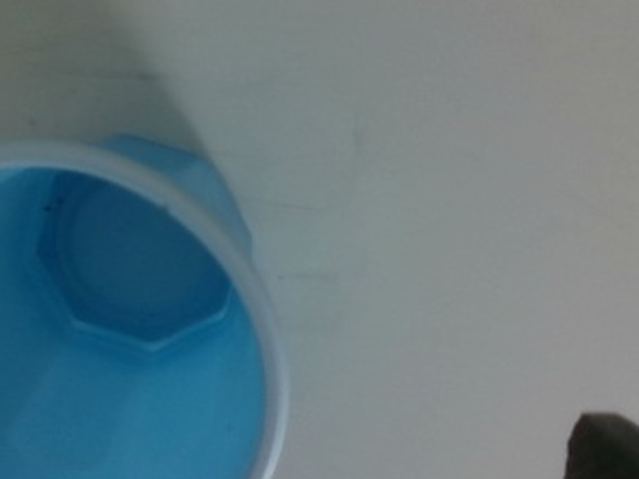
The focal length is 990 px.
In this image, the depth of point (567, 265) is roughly 216 millimetres.
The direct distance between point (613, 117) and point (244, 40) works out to 76 millimetres.
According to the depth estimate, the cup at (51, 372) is 198 millimetres from the camera.
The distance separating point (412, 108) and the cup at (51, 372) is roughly 92 millimetres.
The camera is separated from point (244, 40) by 202 millimetres.
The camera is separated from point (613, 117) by 208 millimetres.
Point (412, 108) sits 207 millimetres from the camera.
